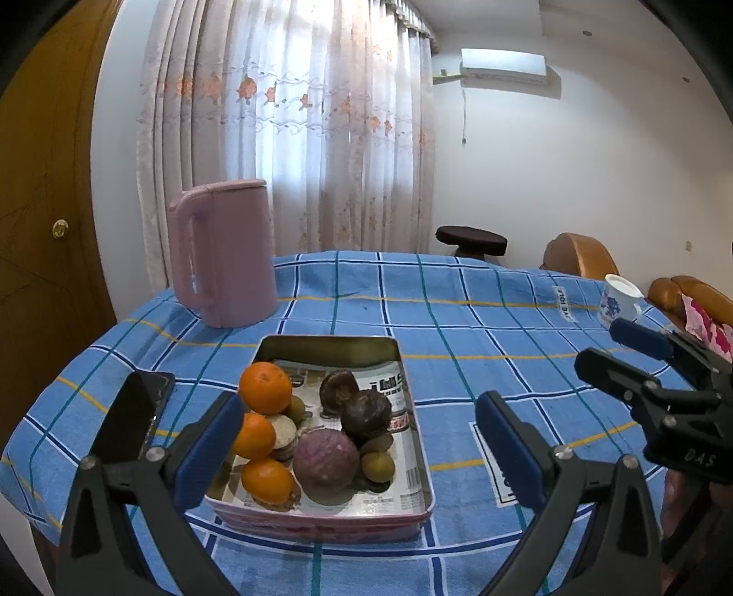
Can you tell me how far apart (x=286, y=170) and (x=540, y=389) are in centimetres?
126.5

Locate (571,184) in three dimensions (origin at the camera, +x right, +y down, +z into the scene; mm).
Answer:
(1893, -1145, 1741)

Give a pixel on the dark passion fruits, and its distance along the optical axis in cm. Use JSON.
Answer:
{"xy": [365, 414], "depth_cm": 19.1}

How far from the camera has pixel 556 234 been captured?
6.581 feet

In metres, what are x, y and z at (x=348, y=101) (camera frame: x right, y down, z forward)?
(-0.052, -1.109, 1.157)

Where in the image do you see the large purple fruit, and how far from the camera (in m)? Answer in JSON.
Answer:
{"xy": [326, 463], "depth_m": 0.164}

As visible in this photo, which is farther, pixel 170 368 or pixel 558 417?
pixel 170 368

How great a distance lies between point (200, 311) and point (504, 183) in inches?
103.24

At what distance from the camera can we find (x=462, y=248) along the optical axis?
2.102 m

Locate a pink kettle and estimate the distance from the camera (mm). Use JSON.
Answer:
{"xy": [225, 252], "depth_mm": 351}

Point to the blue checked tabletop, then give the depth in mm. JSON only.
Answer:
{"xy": [458, 321], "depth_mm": 430}

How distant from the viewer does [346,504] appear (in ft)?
0.569

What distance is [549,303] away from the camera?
1.552ft

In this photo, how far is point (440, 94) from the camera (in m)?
1.996

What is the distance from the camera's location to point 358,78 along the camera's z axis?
1.192 metres

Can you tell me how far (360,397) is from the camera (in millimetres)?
203

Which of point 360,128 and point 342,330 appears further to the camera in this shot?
point 360,128

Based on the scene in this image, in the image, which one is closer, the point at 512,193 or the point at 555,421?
the point at 555,421

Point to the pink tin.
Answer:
(321, 516)

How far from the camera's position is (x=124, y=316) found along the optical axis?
2.456 feet

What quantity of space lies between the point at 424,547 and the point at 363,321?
0.323 metres

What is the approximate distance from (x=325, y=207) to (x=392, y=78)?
1.173m

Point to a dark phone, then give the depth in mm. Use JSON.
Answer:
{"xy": [133, 422], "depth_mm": 203}
